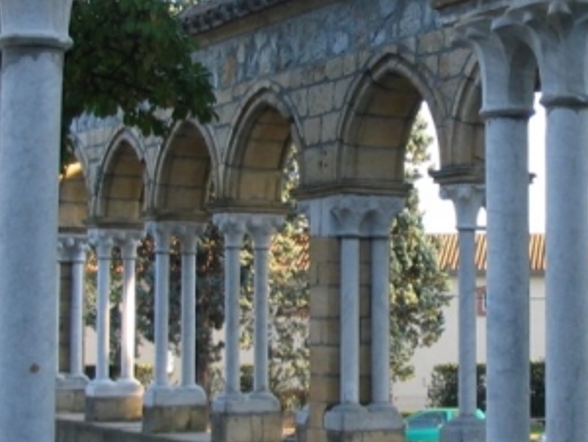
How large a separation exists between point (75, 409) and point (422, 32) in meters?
8.67

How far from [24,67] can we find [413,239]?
21.7 meters

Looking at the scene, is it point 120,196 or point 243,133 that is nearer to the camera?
point 243,133

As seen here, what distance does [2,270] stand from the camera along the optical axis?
406 centimetres

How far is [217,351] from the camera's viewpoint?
26.1 metres

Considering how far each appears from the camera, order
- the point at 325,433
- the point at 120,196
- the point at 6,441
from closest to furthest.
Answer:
1. the point at 6,441
2. the point at 325,433
3. the point at 120,196

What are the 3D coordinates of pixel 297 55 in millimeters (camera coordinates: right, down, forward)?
(38, -1538, 13822)

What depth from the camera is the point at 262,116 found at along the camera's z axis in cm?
1458

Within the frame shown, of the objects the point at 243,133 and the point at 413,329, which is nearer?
the point at 243,133

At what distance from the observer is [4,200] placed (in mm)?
4076

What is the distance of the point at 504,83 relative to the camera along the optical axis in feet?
17.1

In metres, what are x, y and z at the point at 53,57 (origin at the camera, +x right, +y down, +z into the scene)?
(-0.66, -0.45, 4.15)

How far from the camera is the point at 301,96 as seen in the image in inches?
539

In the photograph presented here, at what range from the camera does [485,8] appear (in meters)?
5.24

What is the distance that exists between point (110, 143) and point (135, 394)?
2914 millimetres

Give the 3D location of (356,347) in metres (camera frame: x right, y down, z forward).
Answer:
(0.53, 1.06, 12.45)

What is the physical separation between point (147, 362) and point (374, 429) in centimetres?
2039

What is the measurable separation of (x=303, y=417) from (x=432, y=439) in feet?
30.4

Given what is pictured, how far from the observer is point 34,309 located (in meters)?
4.04

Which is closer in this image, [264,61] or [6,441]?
[6,441]

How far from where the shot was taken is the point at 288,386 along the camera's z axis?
1024 inches

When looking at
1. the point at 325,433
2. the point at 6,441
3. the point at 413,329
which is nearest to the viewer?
the point at 6,441

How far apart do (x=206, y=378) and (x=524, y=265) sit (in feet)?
68.2
